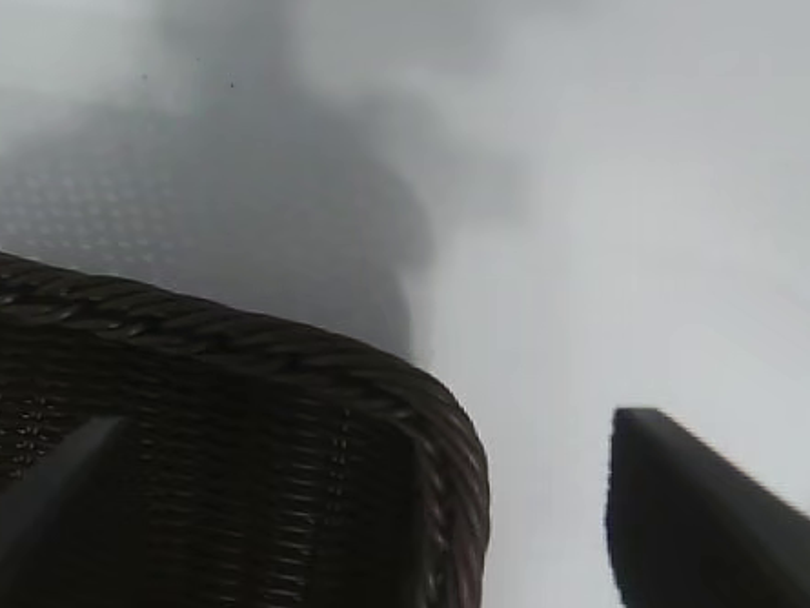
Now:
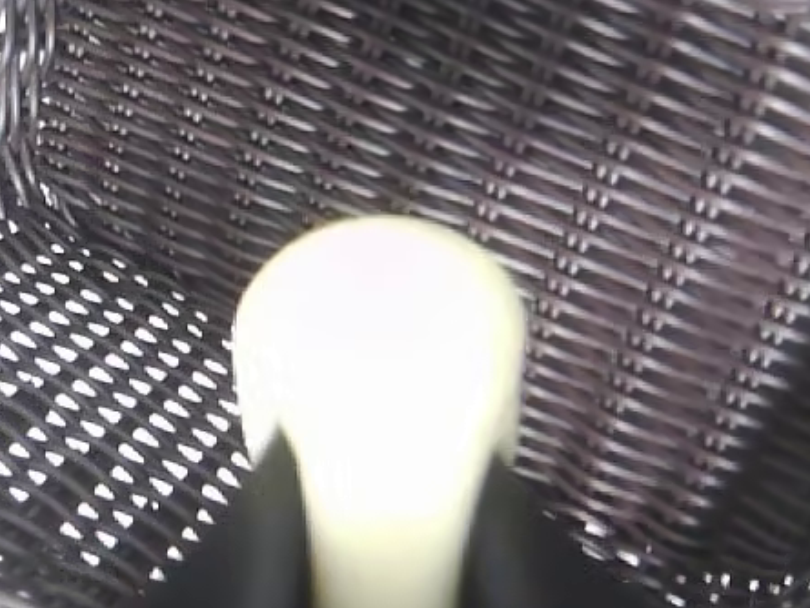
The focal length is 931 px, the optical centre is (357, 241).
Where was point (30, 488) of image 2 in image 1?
out of view
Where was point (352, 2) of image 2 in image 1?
[66, 405]
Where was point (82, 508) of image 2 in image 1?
out of view
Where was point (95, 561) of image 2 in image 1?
out of view
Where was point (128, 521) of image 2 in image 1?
out of view
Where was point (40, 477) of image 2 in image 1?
out of view
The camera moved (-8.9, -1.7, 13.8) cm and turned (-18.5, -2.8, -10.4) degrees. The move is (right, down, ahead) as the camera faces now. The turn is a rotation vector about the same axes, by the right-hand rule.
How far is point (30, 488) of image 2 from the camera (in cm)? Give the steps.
In image 1: out of view, so can't triangulate
Estimated depth ≈ 19.6 cm
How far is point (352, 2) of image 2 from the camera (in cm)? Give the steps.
In image 1: (66, 405)
Lens distortion: small
Corrected for the turn = (66, 405) rotated by (18.5, 2.8, 10.4) degrees = (117, 52)
Disparity in x = 117 - 352 = -235 px
Pixels from centre = 117 - 357 = -240 px
Depth = (focal length * move right - pixels from centre * move ahead) / disparity = (931 * (-8.9) - (-240) * 13.8) / (-235) = (-8285.9 - (-3312)) / (-235) = -4973.9 / (-235) = 21.2 cm
